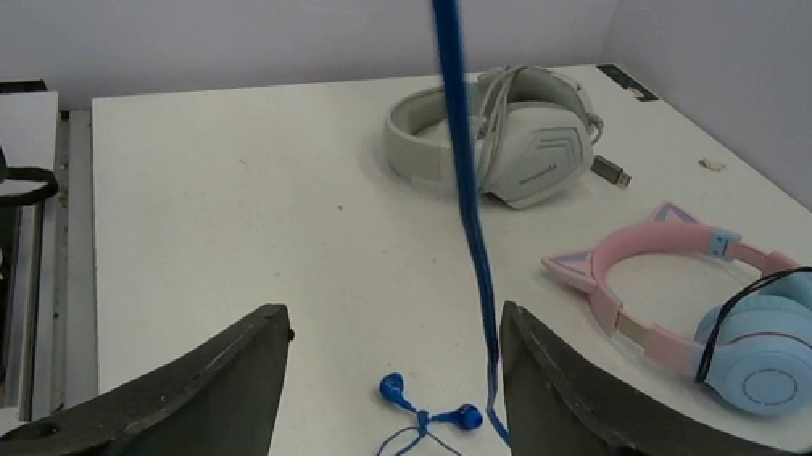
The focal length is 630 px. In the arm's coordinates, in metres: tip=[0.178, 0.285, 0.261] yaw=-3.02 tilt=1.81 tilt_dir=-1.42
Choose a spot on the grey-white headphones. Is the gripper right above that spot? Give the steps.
Grey-white headphones: pixel (508, 137)
Going straight down, the gripper lands: below the image
Offset right in the image ~ 0.100 m
Offset up in the image ~ 0.402 m
Image right, in the arm's axes = (cos(yaw), sin(yaw)) = (cos(-3.02), sin(-3.02)) = (-0.993, -0.121)
Image up, in the arm's axes = (-sin(yaw), cos(yaw)) = (0.121, -0.993)
Move = offset right * image right + offset up * image up = 0.100 * (-0.993, -0.121) + 0.402 * (0.121, -0.993) = (-0.051, -0.411) m
Target = tip + move = (0.178, 0.285) + (-0.051, -0.411) = (0.127, -0.126) m
Distance to move = sqrt((-0.051)**2 + (-0.411)**2) = 0.414 m
Lined up (within 0.02 m)? 0.414 >= 0.02, so no
